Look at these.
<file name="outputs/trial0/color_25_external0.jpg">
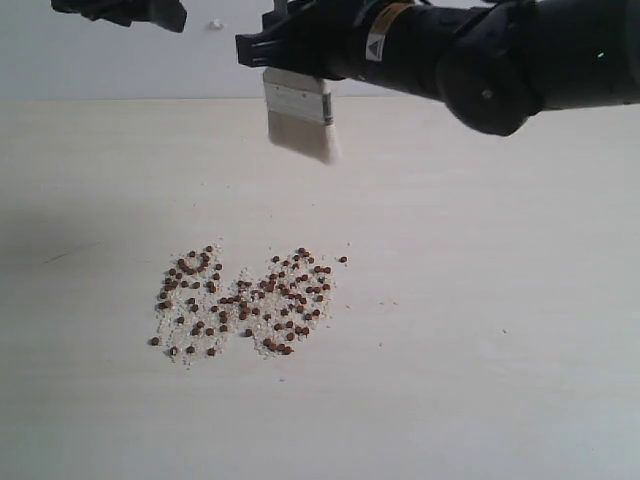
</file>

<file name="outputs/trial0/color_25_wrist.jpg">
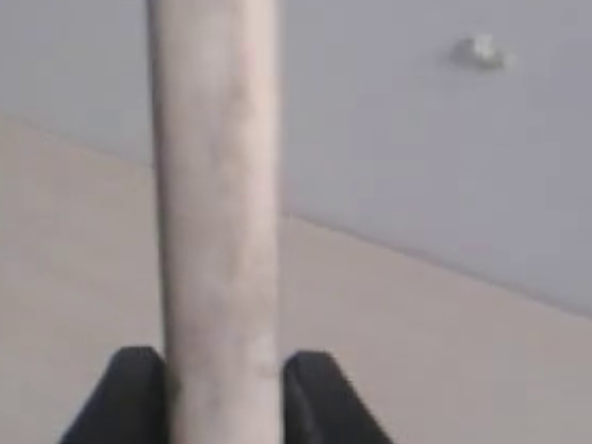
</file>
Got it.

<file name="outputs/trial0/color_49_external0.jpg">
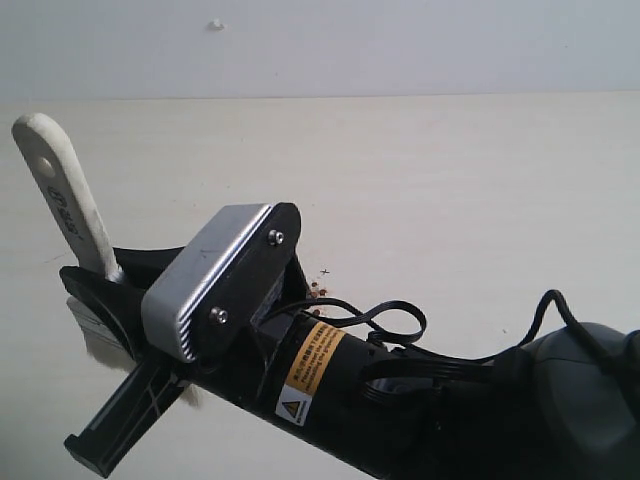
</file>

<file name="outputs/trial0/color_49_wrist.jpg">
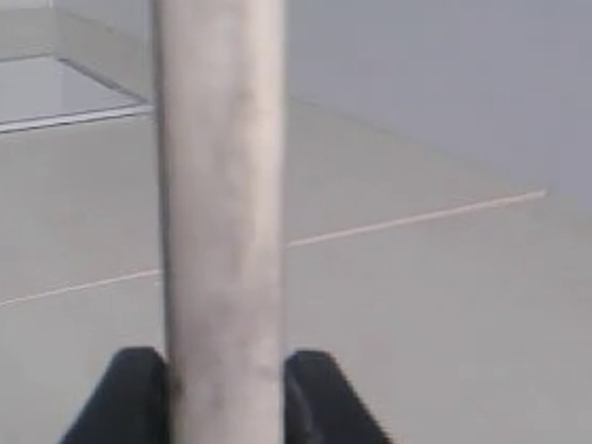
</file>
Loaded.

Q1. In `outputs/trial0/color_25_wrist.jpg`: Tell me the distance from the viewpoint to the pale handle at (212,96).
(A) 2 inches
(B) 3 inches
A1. (B)

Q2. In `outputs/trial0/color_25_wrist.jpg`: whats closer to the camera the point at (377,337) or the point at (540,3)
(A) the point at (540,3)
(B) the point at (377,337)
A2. (A)

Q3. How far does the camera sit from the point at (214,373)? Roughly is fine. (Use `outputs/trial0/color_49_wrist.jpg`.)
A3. 3 inches.

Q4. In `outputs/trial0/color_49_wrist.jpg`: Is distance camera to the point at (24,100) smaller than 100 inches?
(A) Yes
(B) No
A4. (A)

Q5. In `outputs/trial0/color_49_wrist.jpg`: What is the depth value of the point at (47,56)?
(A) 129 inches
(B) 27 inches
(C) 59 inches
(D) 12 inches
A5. (C)

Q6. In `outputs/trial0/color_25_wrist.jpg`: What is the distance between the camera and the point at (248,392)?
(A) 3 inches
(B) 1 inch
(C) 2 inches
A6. (A)

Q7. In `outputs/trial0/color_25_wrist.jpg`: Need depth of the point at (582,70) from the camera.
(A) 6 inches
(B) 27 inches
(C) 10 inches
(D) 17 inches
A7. (D)

